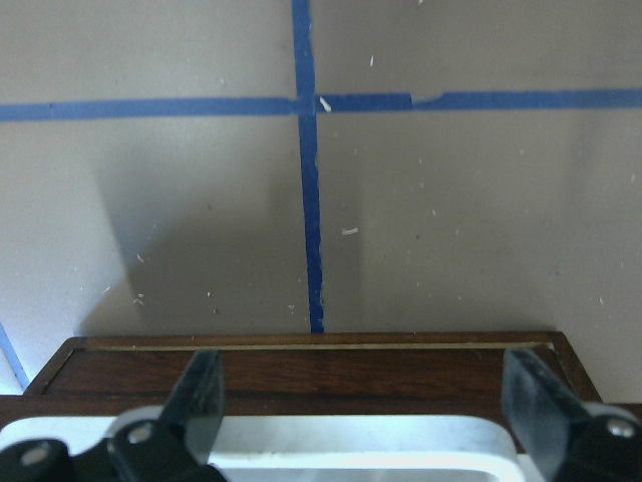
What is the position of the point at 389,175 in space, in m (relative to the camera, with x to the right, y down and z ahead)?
(0.034, -0.037, 0.266)

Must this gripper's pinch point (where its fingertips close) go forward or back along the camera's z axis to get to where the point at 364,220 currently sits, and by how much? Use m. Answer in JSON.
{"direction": "forward", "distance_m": 0.122}

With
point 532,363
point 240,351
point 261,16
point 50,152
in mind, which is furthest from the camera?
point 240,351

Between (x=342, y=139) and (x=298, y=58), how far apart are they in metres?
0.047

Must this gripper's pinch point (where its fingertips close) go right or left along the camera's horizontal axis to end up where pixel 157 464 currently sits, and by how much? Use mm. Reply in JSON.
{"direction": "left", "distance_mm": 42}

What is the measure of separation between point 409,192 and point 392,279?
0.062 meters

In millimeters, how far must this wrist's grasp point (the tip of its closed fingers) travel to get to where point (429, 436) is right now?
58

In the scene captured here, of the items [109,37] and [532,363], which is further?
[109,37]

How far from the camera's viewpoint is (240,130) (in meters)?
0.258

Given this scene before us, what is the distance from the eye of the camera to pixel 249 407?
0.276 meters

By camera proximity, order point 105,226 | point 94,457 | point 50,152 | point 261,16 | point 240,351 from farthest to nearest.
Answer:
point 240,351 → point 105,226 → point 50,152 → point 261,16 → point 94,457

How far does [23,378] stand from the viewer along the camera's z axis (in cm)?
37.2

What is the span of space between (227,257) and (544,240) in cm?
19.6

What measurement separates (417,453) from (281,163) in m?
0.164

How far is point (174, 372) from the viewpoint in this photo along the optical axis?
0.304 metres

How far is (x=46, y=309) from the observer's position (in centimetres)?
33.3

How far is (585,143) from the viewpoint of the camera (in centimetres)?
25.0

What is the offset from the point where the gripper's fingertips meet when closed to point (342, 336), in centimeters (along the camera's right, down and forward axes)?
(-0.2, 2.8, 16.2)

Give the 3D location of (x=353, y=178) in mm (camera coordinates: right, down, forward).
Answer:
(14, -35, 268)

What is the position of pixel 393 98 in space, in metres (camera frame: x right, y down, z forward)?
(0.034, -0.073, 0.245)

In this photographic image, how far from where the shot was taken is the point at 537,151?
0.254 meters

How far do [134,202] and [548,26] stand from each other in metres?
0.244

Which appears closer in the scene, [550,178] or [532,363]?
[532,363]

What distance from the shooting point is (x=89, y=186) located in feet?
0.923

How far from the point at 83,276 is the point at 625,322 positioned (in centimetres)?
36.2

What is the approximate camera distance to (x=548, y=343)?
0.304 metres

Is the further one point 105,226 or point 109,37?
point 105,226
